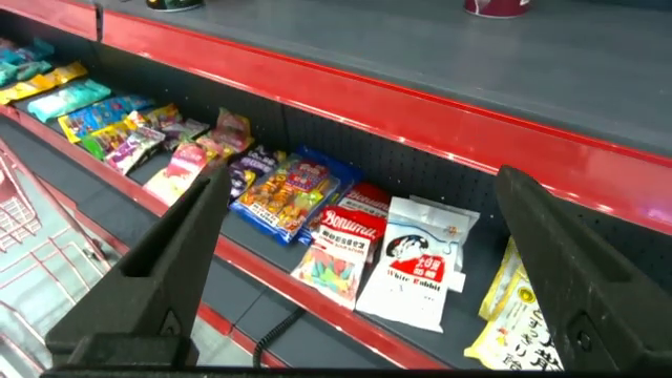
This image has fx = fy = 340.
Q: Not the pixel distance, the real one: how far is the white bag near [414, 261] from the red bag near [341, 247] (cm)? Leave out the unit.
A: 12.9
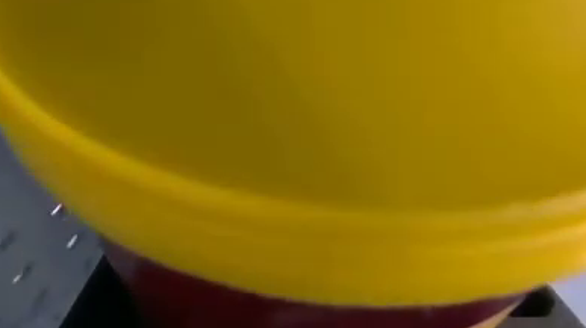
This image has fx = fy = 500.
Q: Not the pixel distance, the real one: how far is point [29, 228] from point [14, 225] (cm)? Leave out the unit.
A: 0.8
